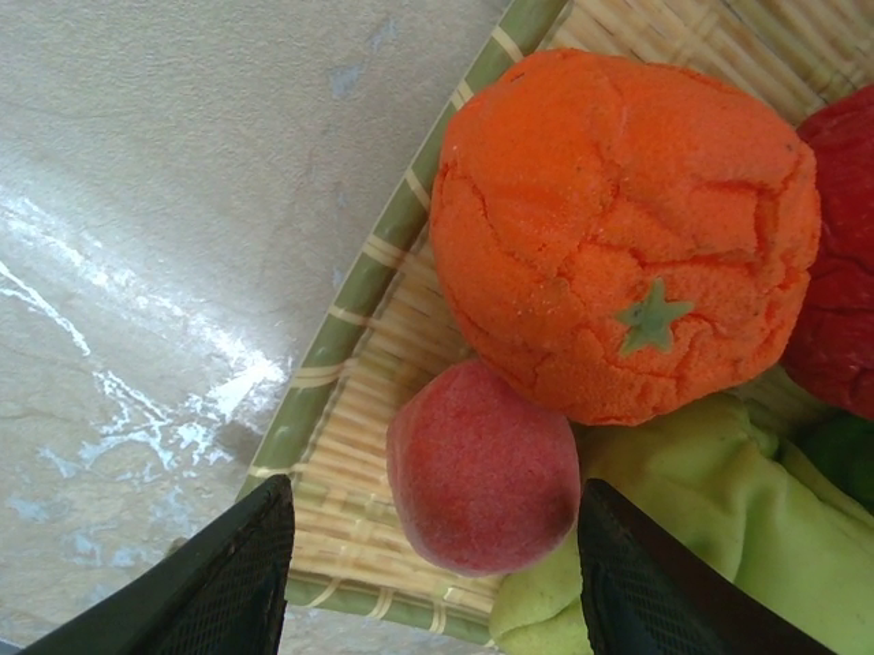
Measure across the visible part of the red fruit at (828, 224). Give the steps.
Physical size ≈ 5.7 cm
Edge pixels: (828, 107), (828, 403)
Size in the image = 403 − 107 = 296 px
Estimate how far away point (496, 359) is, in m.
0.086
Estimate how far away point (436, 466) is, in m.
0.088
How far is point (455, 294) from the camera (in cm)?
8.5
